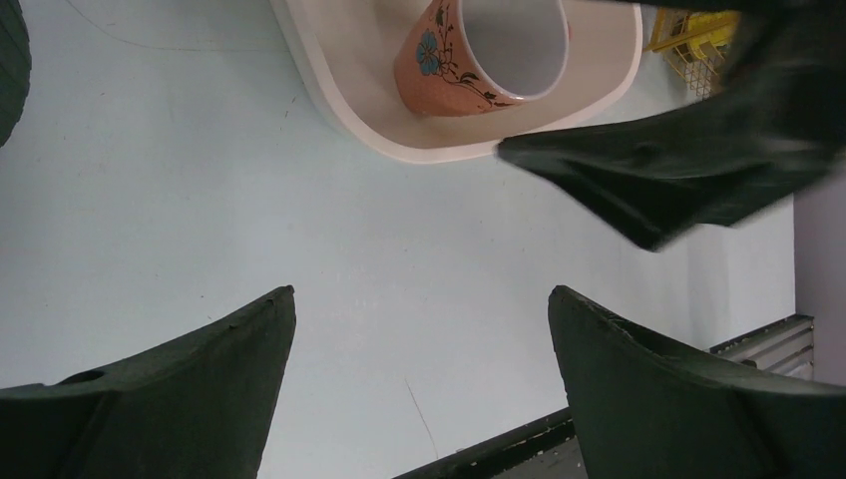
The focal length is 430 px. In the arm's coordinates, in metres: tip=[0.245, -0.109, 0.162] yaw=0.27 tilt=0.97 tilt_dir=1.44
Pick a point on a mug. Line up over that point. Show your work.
Mug: at (465, 59)
Where the gripper would land: (307, 268)
Error right in the picture ≈ 0.057 m
Error up in the picture ≈ 0.114 m
Picture right, in the arm's axes = (cos(yaw), sin(yaw)) = (cos(0.27), sin(0.27)) = (0.964, 0.267)
Picture up, in the arm's axes = (-sin(yaw), cos(yaw)) = (-0.267, 0.964)
Move = error right * picture right + error up * picture up = 0.057 * (0.964, 0.267) + 0.114 * (-0.267, 0.964) = (0.025, 0.125) m
New position = tip + move = (0.245, -0.109) + (0.025, 0.125) = (0.270, 0.016) m
Length of the move = sqrt(0.025^2 + 0.125^2) = 0.127 m
Lined up already (within 0.02 m)? 0.127 >= 0.02, so no
